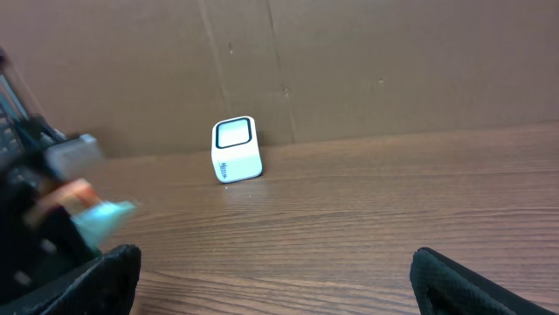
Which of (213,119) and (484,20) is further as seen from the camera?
(213,119)

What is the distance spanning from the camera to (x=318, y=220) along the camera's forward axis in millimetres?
393

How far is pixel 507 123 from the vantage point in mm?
522

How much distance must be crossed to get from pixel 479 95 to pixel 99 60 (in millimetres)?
845

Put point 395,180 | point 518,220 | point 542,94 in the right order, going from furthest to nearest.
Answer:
point 542,94, point 395,180, point 518,220

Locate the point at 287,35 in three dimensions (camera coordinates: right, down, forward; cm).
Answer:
(2.1, -23.6, 55.3)

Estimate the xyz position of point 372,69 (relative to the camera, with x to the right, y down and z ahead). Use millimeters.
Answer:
(183, -166, 541)

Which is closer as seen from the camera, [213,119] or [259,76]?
[259,76]

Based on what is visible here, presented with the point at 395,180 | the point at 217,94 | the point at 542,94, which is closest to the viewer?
the point at 395,180

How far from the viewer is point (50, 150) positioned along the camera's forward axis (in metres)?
0.221

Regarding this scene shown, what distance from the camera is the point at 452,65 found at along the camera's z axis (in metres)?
0.502

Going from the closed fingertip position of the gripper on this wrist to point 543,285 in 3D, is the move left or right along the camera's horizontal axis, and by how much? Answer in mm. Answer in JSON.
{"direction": "right", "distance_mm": 238}

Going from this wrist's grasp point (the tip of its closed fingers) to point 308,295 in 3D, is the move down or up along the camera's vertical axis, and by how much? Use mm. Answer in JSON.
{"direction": "down", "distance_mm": 108}

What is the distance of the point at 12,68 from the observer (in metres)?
0.791

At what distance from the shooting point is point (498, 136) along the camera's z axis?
496 millimetres

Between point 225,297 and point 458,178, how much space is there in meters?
0.360

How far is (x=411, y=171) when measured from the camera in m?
0.453

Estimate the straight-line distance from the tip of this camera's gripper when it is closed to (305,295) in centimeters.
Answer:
22.7

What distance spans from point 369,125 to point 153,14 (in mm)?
521

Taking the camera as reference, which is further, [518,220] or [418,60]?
[418,60]

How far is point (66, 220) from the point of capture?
0.211 meters

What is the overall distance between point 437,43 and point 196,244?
0.518m

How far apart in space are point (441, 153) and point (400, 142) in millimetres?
82

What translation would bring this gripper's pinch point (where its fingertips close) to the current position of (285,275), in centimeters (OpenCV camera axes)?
(0.9, 10.0, 22.5)

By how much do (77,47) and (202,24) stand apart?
1.182ft

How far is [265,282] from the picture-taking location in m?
0.317

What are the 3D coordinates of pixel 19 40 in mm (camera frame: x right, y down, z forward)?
(-675, -303, 738)
